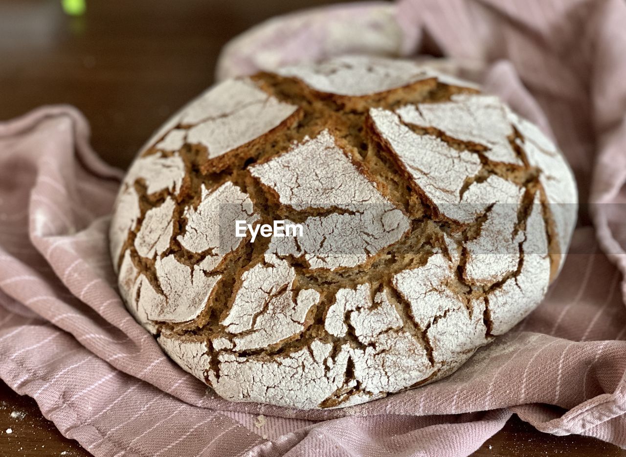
The physical width of the round loaf of bread comes out to 24.5 cm.
The round loaf of bread lies at roughly 44.1 cm from the camera.
